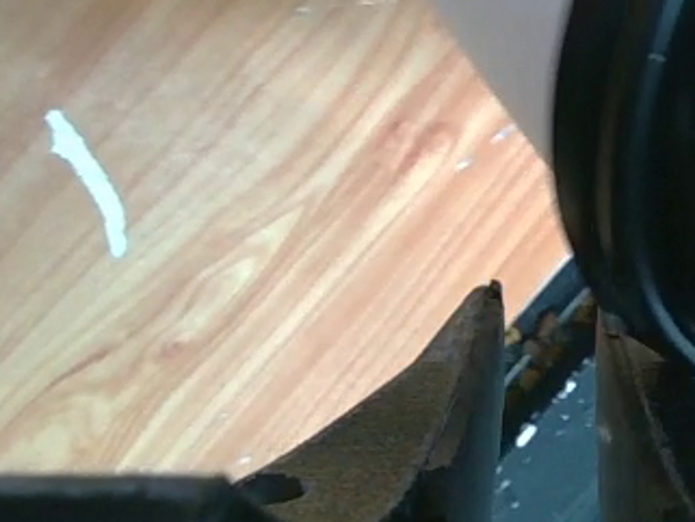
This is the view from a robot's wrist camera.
Depth of the spot at (297, 308) from the viewer, in cm? Round it. Don't use digits. -> Twenty-two centimetres.
how far the spot at (349, 367) from the spot at (533, 458)
In cm, please. Round it. Don't use digits. -> Eight centimetres.
how far the spot at (343, 40) from the spot at (122, 193)
In cm, please. Round it. Don't use digits. -> Five centimetres.
Check which of the spot at (130, 425) and the spot at (343, 40) is farther from the camera. -> The spot at (130, 425).
The spot at (122, 193) vs the spot at (349, 367), which is nearer the lens? -> The spot at (122, 193).
How much distance separates the camera from the spot at (29, 3), in cm? Round it. Don't use digits. -> Seventeen centimetres.
Find the depth of the spot at (533, 458). In cm, please. Round it. Don't use digits. -> Twenty-eight centimetres.
